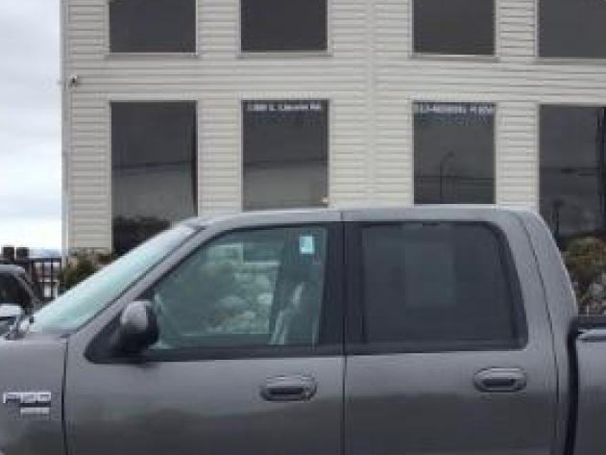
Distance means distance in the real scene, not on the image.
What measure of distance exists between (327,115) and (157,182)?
8.13 feet

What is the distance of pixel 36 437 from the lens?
4936mm

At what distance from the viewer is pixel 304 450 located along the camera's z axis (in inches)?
200

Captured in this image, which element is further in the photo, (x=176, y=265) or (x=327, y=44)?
(x=327, y=44)

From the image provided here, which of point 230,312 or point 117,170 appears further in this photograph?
point 117,170

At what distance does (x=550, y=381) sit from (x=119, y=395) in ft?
5.64

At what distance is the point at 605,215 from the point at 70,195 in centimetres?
737

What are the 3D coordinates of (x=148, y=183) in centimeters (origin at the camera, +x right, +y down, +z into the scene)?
(-209, -59, 1789)

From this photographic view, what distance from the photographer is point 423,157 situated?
59.0 ft

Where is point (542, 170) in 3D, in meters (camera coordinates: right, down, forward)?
(3.33, -0.79, 18.13)

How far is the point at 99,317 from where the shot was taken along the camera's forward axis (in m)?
5.12

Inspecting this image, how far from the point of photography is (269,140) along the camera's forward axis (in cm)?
1792

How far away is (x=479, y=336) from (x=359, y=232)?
661 millimetres

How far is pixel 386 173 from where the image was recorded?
17708 millimetres

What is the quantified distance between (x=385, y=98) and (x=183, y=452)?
43.1ft

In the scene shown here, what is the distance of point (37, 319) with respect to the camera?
18.1 feet

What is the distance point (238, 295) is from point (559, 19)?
13853mm

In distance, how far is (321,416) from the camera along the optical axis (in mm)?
5082

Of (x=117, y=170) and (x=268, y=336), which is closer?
(x=268, y=336)

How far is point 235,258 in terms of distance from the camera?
17.6 feet

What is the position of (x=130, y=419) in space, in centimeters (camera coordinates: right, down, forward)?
(-66, 73, 497)
